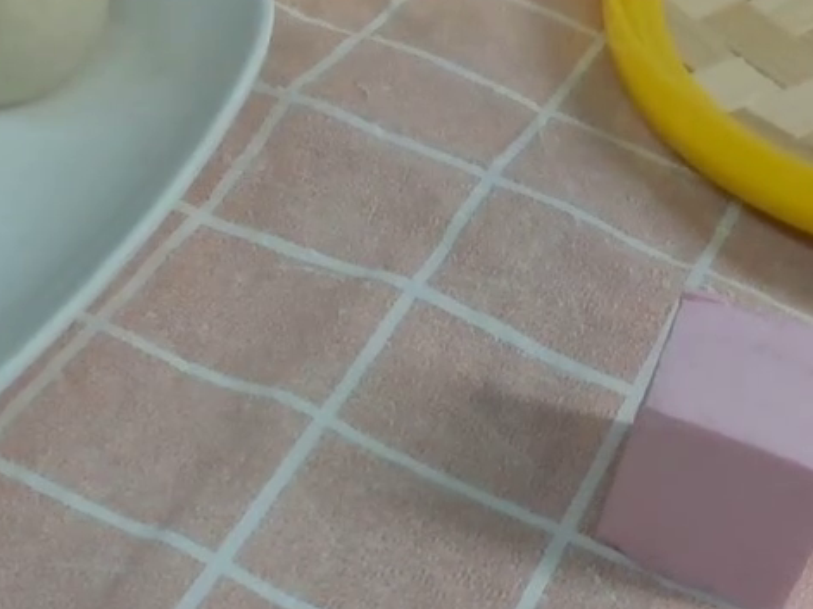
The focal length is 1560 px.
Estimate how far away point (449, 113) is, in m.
0.353
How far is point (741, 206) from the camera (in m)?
0.347
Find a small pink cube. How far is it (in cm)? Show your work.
Position in the image: (743, 447)
Endpoints: (691, 586), (793, 321)
Size in the image = sqrt((793 - 691)^2 + (586 - 321)^2) = 284 px
Physical size ≈ 4.9 cm
Depth = focal length * physical size / size in the image = 1560 * 4.9 / 284 = 26.9 cm
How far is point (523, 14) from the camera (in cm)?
38.9
